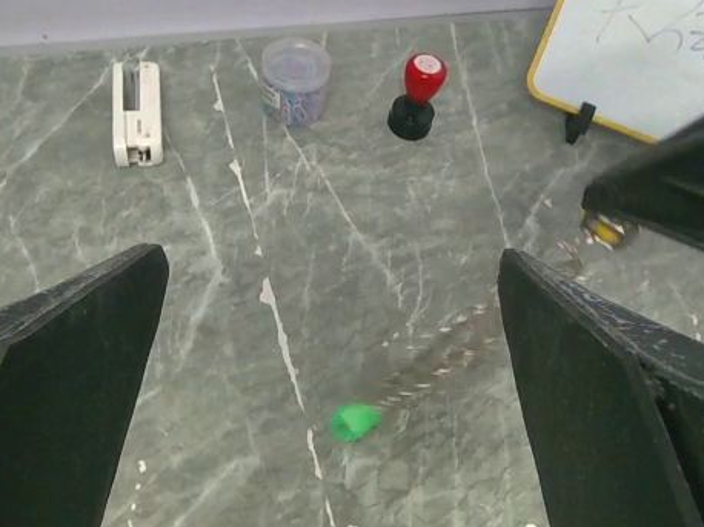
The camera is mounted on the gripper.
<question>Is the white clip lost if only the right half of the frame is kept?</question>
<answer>yes</answer>
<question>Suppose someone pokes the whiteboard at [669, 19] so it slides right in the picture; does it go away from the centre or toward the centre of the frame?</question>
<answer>away from the centre</answer>
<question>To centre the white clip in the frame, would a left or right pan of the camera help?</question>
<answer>left</answer>
